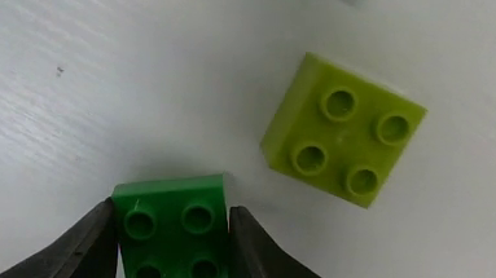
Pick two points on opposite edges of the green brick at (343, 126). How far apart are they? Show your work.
True size ≈ 3.1 cm
Opposite edges: (315, 186), (365, 81)
Apparent size = √((365 − 315)² + (186 − 81)²) = 116 px
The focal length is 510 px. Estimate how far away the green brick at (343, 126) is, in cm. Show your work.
Distance from the camera = focal length × true size ÷ apparent size = 510 × 3.1 ÷ 116 = 13.6 cm
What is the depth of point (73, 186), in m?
0.16
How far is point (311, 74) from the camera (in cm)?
13.3
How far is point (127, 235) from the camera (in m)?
0.14
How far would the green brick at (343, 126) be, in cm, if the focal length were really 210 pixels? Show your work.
Distance from the camera = focal length × true size ÷ apparent size = 210 × 3.1 ÷ 116 = 5.6 cm
